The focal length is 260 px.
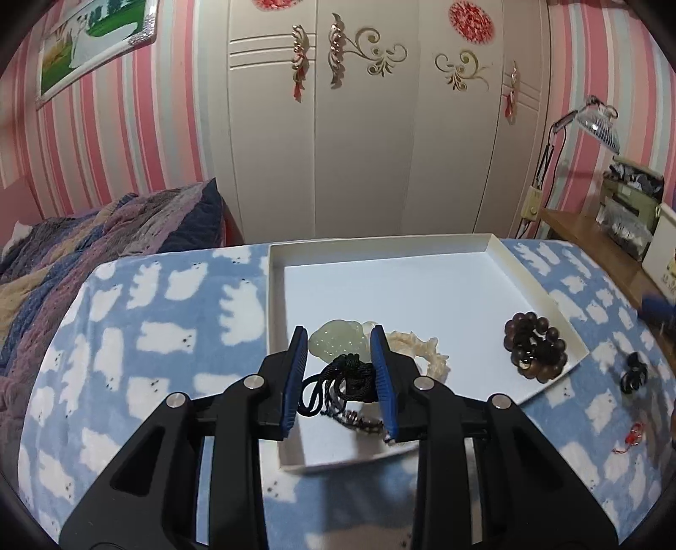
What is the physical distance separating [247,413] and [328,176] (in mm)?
1013

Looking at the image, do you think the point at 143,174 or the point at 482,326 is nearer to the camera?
the point at 482,326

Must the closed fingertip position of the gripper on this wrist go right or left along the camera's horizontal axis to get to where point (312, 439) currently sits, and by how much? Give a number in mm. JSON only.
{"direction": "left", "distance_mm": 19}

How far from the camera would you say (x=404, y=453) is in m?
0.16

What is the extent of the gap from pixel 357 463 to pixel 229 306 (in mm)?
201

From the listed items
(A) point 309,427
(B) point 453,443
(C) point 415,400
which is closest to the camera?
(B) point 453,443

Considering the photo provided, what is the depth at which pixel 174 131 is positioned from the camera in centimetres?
120.8

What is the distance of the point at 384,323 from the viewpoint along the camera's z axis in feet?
0.85

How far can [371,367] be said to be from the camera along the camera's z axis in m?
0.11

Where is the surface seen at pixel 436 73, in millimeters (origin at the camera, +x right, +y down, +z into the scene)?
(387, -769, 757)

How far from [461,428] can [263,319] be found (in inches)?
9.06

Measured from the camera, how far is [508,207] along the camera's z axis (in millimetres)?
1162

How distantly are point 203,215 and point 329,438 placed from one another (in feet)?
3.03

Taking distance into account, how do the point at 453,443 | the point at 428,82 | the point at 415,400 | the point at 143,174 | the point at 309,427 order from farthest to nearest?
the point at 143,174 → the point at 428,82 → the point at 309,427 → the point at 415,400 → the point at 453,443

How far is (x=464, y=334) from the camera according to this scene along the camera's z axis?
249 millimetres

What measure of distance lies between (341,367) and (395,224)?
1.12m

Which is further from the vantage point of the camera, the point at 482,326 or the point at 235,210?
the point at 235,210

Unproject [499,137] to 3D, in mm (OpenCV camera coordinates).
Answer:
(747, -612, 922)

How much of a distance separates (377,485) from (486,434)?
0.14 meters

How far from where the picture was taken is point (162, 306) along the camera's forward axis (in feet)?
0.83

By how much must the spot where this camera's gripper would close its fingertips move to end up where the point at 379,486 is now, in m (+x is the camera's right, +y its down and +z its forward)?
(0.030, 0.120, 0.007)

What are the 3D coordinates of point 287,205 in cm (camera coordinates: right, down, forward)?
(-20.8, -26.5, 104.0)

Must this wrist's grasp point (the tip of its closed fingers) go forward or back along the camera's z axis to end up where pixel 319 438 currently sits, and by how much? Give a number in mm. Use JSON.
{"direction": "forward", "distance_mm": 36}

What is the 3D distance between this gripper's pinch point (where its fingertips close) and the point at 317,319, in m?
0.13

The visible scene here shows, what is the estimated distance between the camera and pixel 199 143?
129.2cm

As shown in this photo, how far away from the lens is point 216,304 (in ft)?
0.87

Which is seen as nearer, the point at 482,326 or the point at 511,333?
the point at 511,333
